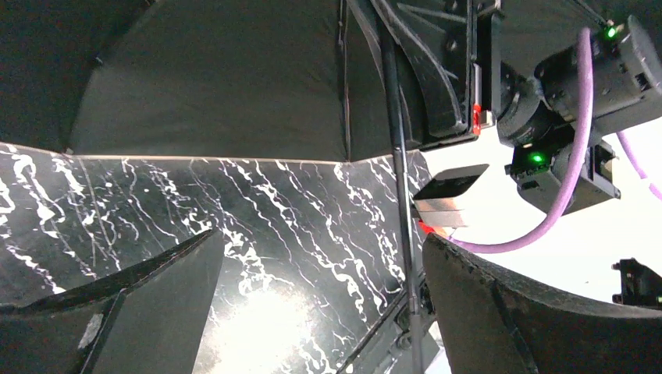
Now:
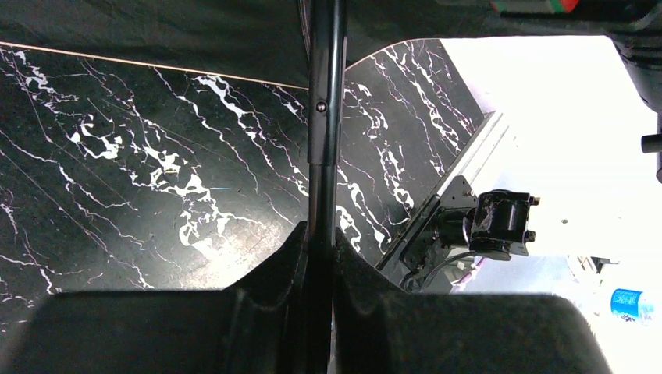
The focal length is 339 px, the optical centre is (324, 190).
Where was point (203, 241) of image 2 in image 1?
[253, 293]
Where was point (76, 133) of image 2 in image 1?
[187, 219]
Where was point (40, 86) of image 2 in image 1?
[172, 191]
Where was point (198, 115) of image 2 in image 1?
[256, 209]
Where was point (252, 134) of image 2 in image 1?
[289, 222]
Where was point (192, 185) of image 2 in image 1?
[249, 255]
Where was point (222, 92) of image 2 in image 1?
[272, 195]
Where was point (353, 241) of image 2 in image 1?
[357, 302]
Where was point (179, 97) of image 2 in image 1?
[246, 197]
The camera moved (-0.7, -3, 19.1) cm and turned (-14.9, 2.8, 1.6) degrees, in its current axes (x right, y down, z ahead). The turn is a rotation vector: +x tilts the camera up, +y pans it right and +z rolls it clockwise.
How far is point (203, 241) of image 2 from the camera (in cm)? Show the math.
In image 1: (253, 293)
Lens distortion: small
With the camera's turn undone = (253, 293) rotated by (14.9, -2.8, -1.6) degrees = (241, 205)
Shift in x = 241 - 203 = 38 px
Pixels from centre = 241 - 324 = -83 px
Depth = (focal length * move right - pixels from centre * move ahead) / shift = (339 * (-0.7) - (-83) * 19.1) / 38 = (-237.3 - (-1585.3)) / 38 = 1348 / 38 = 35.5 cm
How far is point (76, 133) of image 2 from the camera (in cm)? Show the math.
In image 1: (187, 219)
Lens distortion: small
With the camera's turn undone = (187, 219) rotated by (14.9, -2.8, -1.6) degrees = (165, 134)
Shift in x = 165 - 76 = 89 px
Pixels from centre = 165 - 324 = -159 px
Depth = (focal length * move right - pixels from centre * move ahead) / shift = (339 * (-0.7) - (-159) * 19.1) / 89 = (-237.3 - (-3036.9)) / 89 = 2799.6 / 89 = 31.5 cm
